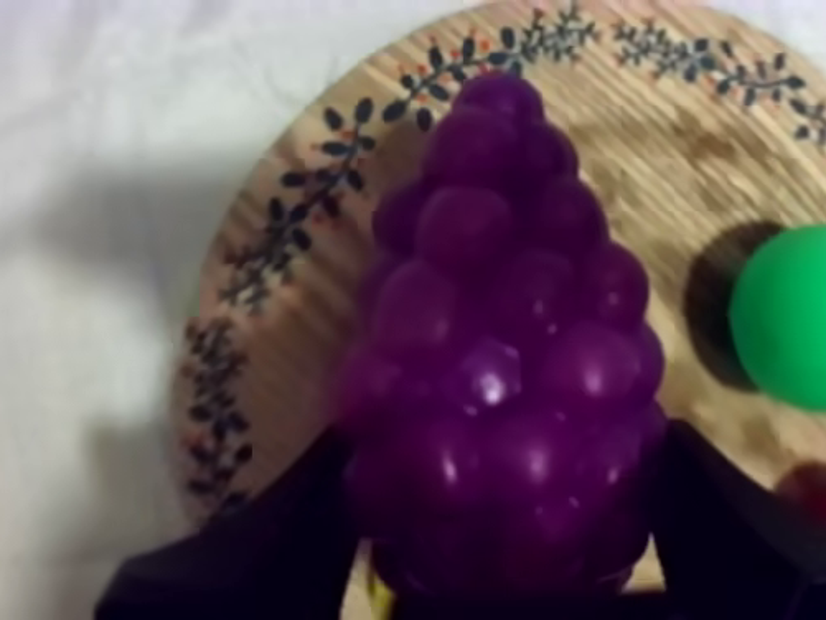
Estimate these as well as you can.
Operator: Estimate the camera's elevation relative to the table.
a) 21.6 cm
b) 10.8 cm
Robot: a
